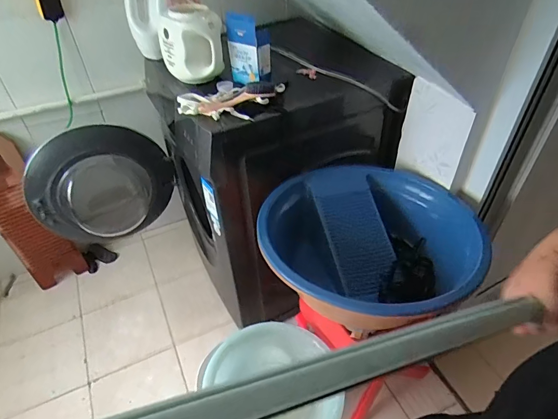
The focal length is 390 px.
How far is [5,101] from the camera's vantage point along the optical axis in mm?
1350

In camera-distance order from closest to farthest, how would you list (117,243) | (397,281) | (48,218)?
(397,281), (48,218), (117,243)

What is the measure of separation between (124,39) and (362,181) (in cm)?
96.4

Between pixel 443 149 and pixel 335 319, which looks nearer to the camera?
pixel 335 319

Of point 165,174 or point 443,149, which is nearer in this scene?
point 443,149

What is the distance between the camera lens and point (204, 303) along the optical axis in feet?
5.35

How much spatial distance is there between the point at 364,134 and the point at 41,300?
4.898 ft

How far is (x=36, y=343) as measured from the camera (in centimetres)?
154.6

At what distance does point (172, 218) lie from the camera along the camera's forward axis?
184.9cm

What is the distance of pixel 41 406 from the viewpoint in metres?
1.30

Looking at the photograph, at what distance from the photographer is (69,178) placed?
1310mm

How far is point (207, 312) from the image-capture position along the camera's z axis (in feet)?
5.22

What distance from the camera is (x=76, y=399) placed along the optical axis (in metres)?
1.34

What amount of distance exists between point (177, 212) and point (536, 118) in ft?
4.73

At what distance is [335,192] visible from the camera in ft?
3.31

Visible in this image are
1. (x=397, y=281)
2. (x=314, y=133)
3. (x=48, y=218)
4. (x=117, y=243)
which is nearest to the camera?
(x=397, y=281)

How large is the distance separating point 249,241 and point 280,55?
0.51 meters

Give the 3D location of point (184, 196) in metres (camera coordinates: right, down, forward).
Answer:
(-0.361, -0.049, 1.505)

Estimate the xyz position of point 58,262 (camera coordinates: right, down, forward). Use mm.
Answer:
(-946, 231, 1678)

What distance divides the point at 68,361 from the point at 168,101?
3.450 ft

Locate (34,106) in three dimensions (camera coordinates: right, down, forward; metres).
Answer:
(-0.851, -0.357, 1.394)

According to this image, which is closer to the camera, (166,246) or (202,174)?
(202,174)

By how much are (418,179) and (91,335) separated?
4.469ft
